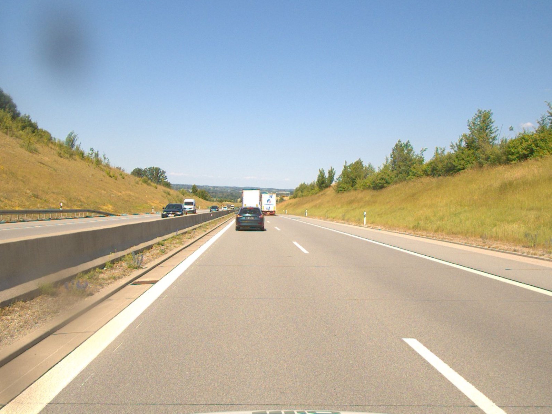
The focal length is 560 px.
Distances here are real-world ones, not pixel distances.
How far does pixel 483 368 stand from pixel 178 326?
365 centimetres

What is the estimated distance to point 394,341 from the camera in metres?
6.41

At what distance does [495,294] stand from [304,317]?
4.27 meters

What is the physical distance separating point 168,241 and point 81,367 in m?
16.3

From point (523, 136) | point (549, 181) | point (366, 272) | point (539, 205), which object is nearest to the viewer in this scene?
point (366, 272)

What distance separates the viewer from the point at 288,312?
8098 mm

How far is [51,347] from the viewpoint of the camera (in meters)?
6.08

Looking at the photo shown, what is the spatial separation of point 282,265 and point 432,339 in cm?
803

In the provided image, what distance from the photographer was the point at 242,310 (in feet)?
27.0

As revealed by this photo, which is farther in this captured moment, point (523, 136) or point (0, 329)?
point (523, 136)

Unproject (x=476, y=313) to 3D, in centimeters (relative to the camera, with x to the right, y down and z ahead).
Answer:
(295, 149, 827)

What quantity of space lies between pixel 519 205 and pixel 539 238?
8.14m

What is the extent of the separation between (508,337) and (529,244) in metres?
16.7

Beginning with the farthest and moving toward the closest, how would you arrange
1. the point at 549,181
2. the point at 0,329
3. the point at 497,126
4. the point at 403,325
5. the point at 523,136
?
the point at 497,126 → the point at 523,136 → the point at 549,181 → the point at 403,325 → the point at 0,329

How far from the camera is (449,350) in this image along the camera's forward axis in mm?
6223

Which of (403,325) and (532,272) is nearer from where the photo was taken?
(403,325)

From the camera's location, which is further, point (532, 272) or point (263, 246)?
point (263, 246)

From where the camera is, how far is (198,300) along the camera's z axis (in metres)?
8.99

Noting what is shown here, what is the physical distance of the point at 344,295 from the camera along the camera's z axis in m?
9.79

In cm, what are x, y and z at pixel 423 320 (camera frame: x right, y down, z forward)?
(202, 148, 768)

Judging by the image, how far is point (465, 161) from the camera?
51.5 m

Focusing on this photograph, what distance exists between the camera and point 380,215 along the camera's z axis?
5116 centimetres

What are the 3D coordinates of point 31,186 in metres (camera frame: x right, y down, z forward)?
(-26.04, -2.10, 58.87)
